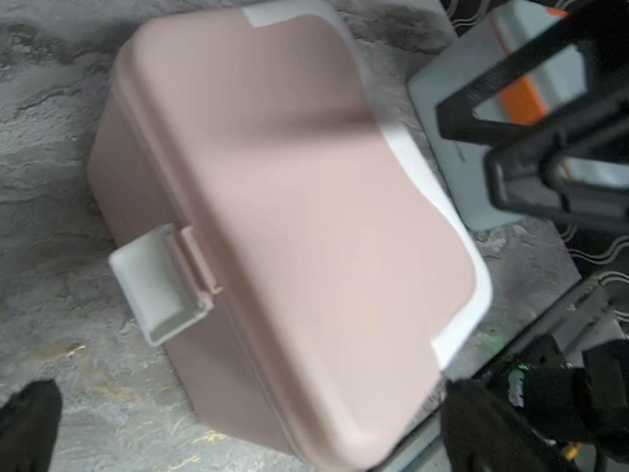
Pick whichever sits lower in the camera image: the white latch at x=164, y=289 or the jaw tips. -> In the camera image, the jaw tips appear lower than the white latch at x=164, y=289.
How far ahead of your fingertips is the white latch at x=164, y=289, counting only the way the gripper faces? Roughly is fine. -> 0.08 metres forward.
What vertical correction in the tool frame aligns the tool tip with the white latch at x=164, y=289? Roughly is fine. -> You'd move 0.04 metres down.
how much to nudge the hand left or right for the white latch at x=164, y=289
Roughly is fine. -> That's 0.04 metres to the left.
